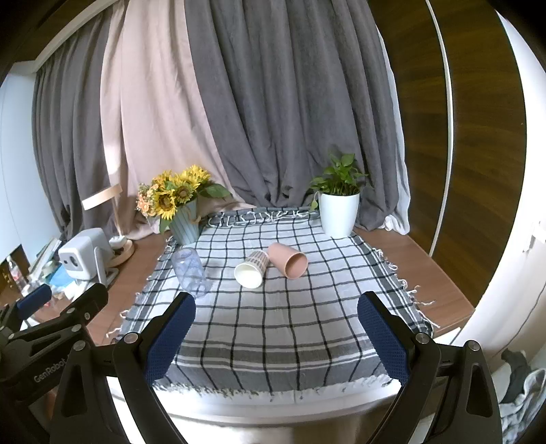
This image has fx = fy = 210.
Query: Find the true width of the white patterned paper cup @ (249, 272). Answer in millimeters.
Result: 64 mm.
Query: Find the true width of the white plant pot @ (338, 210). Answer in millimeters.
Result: 121 mm.
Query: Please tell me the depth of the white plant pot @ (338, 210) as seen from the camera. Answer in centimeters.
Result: 63.7 cm.
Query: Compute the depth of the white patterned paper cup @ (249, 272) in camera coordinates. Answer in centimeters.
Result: 49.8 cm.
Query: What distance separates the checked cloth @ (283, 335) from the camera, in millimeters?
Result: 382 mm.
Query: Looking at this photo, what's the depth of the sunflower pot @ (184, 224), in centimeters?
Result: 69.4 cm.
